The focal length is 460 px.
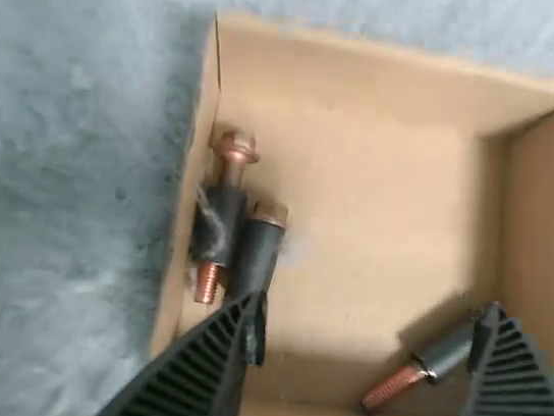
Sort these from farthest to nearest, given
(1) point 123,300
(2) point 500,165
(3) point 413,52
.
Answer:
1. (2) point 500,165
2. (1) point 123,300
3. (3) point 413,52

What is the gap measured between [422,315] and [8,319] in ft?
0.604

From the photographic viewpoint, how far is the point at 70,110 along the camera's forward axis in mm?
221

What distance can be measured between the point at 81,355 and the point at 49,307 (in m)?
0.025

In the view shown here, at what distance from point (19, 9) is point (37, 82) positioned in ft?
0.123

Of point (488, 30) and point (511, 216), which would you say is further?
point (488, 30)

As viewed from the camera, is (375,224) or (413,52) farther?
(375,224)

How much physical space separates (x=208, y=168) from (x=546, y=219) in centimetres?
15.2

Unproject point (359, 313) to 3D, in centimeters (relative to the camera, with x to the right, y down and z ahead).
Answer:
(3.9, 5.0, 21.5)

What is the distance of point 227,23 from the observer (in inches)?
7.10

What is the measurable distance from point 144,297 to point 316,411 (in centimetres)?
9.0

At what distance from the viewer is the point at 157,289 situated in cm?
21.0

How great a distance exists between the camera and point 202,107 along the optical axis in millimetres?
183

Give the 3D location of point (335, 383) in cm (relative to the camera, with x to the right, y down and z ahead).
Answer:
(2.7, 8.0, 20.6)

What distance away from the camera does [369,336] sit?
0.212 meters

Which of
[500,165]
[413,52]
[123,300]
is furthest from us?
[500,165]

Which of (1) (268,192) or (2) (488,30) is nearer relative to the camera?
(1) (268,192)

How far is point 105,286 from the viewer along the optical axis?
20.8cm

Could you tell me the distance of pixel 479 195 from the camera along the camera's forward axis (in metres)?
0.233

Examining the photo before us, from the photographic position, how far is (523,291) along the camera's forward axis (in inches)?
8.00

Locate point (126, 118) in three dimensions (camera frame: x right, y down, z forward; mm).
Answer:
(-70, -42, 223)

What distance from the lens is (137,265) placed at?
0.211 metres

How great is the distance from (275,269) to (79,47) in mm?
140
